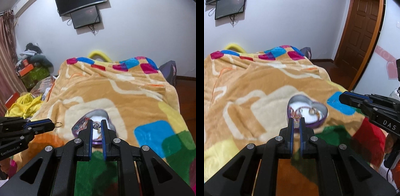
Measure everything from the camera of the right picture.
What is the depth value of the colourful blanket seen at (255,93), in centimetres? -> 24 centimetres.
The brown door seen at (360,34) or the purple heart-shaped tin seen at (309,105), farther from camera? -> Looks like the brown door.
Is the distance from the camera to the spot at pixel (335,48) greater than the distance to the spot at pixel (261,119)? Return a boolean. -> true
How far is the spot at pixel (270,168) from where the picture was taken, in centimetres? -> I'd say 4 centimetres.
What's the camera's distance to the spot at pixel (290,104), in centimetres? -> It's about 23 centimetres away.
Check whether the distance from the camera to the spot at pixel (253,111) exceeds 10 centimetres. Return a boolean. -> true
